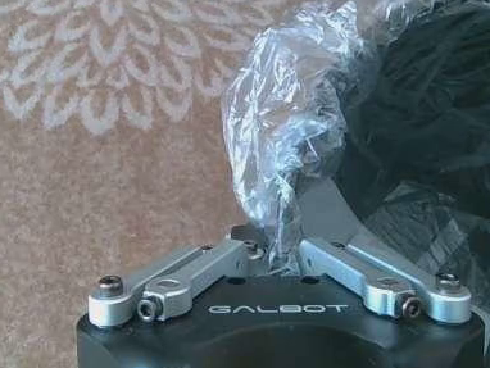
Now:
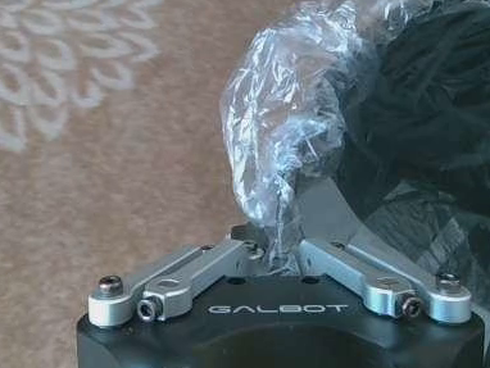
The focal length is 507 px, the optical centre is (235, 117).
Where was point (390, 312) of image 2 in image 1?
moved
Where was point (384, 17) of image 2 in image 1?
moved
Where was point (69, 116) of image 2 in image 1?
[193, 102]
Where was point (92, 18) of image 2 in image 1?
[218, 11]
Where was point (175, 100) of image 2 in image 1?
hidden
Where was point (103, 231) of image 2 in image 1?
[220, 216]
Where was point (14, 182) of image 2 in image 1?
[140, 158]
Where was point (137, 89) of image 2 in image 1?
hidden
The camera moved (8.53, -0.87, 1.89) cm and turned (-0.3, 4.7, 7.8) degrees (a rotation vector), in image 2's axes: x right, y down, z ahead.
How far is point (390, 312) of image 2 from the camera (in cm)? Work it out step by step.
In image 1: it moved, so can't triangulate
Depth by eye ≈ 12.3 cm
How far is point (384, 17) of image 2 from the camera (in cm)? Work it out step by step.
In image 1: it moved, so can't triangulate
Depth by eye ≈ 17.4 cm
